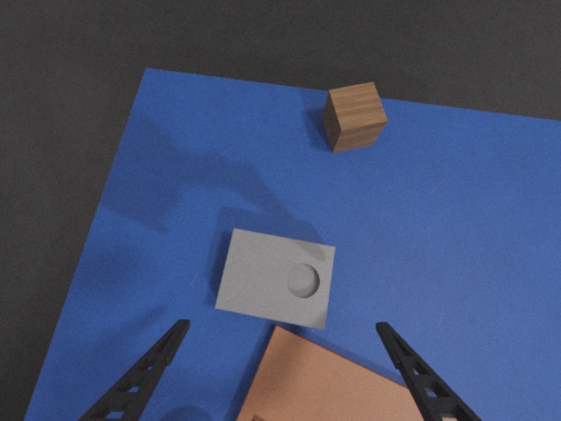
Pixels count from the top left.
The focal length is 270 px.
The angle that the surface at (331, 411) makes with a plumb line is 90°.
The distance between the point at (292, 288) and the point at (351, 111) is 0.141m.
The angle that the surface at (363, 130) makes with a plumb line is 1°.
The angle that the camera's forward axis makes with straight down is 16°.
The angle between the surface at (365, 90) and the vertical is 90°.
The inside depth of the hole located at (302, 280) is 0.005m.
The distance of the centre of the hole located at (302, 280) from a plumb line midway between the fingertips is 0.028m.
